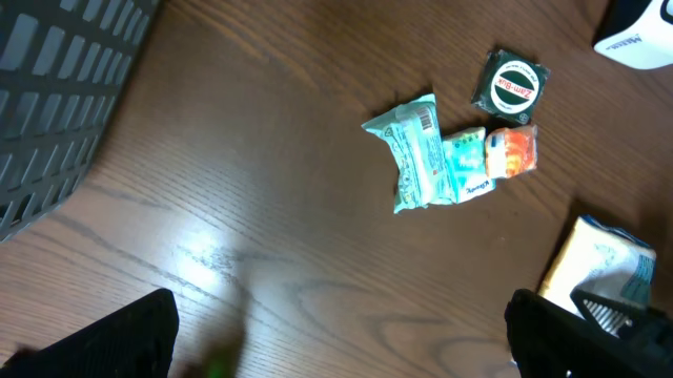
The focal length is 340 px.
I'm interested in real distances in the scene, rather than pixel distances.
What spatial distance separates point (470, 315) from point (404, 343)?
0.314 feet

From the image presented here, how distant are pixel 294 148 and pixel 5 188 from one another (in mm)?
227

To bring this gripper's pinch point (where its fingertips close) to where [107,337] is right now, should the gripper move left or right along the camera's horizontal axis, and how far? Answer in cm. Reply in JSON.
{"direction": "left", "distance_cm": 4.5}

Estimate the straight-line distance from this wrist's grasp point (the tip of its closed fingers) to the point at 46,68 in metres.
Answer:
0.21

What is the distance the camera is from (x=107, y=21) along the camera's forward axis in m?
0.23

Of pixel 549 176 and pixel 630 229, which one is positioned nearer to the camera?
pixel 549 176

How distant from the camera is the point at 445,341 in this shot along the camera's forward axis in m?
0.45

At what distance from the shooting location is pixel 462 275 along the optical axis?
0.43 meters

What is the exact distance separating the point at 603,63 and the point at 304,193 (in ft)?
1.30

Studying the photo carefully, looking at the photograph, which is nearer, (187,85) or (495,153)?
(187,85)

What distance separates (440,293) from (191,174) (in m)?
0.33

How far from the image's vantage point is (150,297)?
0.08 m

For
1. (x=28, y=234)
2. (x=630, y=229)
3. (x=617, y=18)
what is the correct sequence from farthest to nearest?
(x=630, y=229) → (x=617, y=18) → (x=28, y=234)

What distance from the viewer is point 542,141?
417mm

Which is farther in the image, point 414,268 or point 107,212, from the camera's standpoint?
point 414,268

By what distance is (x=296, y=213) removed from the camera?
0.38m

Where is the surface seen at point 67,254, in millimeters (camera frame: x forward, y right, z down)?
(343, -275, 66)

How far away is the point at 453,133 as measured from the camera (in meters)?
0.39

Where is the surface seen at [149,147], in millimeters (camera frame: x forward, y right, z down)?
(337, -188, -42)

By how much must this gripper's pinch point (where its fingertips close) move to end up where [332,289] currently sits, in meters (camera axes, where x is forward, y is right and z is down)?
(0.309, -0.006, 0.084)

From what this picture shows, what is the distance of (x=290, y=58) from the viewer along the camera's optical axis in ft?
1.13

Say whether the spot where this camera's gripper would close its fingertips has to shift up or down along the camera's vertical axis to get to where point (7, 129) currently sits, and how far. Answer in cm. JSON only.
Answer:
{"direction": "up", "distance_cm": 6.6}

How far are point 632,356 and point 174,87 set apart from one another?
0.37 metres

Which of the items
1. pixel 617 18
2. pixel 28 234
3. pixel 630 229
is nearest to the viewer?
pixel 28 234

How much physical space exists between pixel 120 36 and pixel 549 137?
46.1cm

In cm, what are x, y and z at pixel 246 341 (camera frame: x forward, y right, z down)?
(39.6, -10.8, 17.7)

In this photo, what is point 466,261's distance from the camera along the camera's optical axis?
16.96 inches
